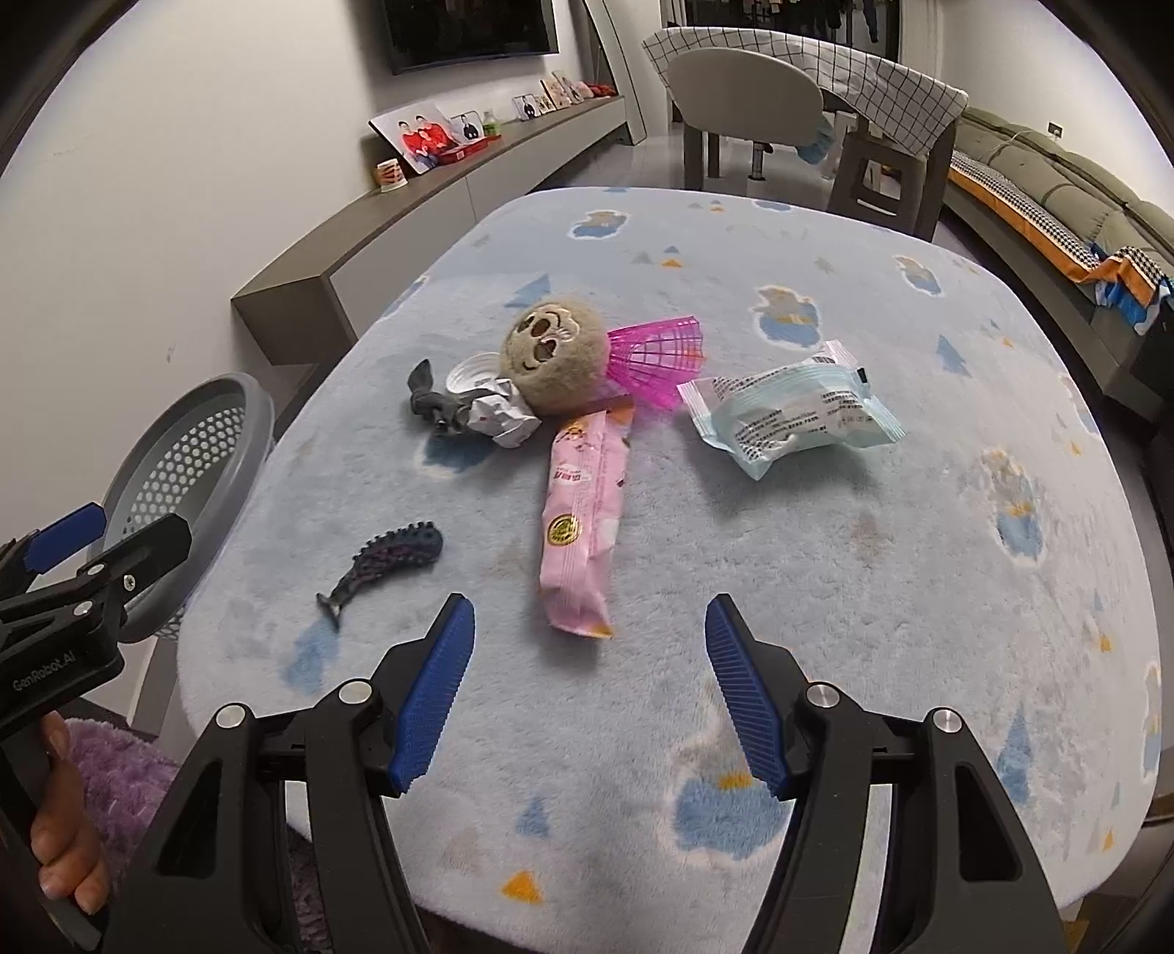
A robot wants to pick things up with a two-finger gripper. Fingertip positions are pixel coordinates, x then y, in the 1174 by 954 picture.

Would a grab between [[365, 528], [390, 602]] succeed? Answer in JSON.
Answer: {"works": true}

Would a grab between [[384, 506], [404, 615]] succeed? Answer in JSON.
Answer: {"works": true}

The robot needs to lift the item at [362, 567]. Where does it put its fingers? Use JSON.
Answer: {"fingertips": [[368, 534], [384, 594]]}

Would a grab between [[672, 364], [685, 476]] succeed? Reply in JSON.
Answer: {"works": false, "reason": "slips"}

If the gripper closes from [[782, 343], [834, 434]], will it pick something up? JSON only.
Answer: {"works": false, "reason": "finger_hits_object"}

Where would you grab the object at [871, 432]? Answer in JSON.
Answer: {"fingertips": [[800, 357], [843, 465]]}

